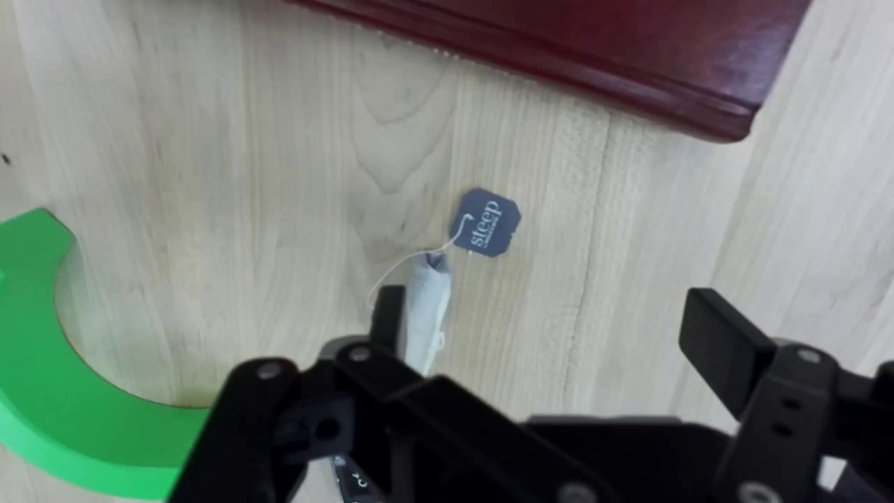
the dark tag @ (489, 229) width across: 2.7 cm
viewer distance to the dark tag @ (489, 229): 22.7 cm
